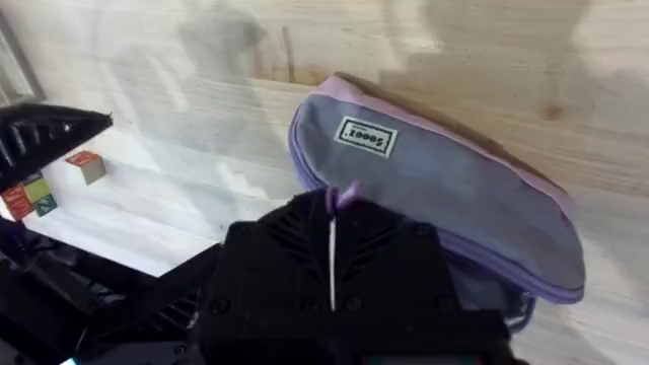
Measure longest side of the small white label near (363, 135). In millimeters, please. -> 40 mm
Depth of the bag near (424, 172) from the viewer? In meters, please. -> 0.233 m
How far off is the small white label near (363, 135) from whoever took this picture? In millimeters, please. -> 251 mm
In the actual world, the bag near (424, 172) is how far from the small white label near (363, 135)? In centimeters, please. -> 4.8 cm
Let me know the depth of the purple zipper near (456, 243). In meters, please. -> 0.217 m
